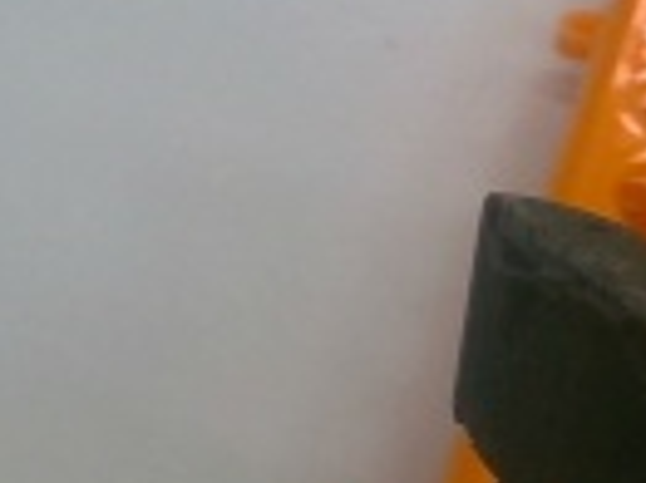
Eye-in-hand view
What's the z-distance of the surface at (283, 465) from the camera? Round it. I'd say 21 cm.
Depth reading at the surface at (263, 199)? Round it. That's 25 cm.
Along the viewing direction, how far away is the surface at (362, 480)? Round it. 21 cm, roughly.
How far does the surface at (332, 288) sit from the surface at (539, 411)? Round it. They're about 14 cm apart.
Quick one: depth of the surface at (539, 411)? Round it. Depth: 9 cm.
what is distance of the surface at (332, 288) to the camera
Round it. It's 23 cm away.
